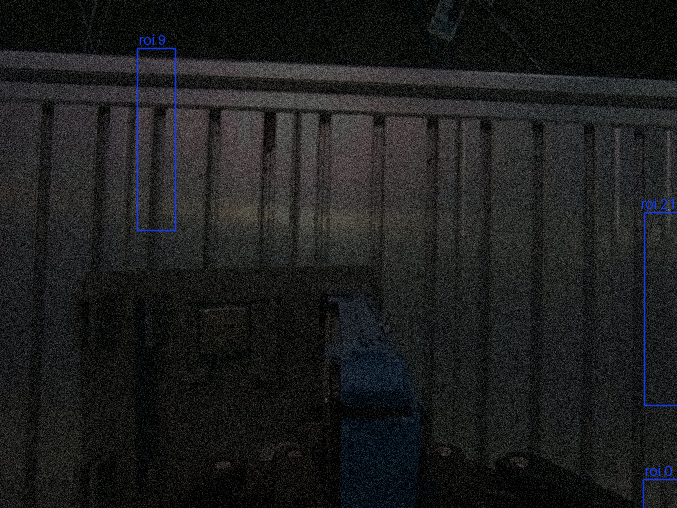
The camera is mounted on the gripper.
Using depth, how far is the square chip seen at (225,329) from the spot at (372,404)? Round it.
19 cm
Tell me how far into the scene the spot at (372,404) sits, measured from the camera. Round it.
11 cm
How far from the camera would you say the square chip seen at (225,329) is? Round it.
28 cm
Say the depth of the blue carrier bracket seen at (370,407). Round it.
11 cm
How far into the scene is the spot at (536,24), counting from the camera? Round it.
119 cm
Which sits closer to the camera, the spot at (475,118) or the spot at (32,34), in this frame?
The spot at (475,118)
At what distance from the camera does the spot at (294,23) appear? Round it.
116 cm
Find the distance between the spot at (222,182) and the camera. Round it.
30 cm
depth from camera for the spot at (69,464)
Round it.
29 cm
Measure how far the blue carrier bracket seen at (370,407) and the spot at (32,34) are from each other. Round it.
149 cm
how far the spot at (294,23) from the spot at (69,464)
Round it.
118 cm
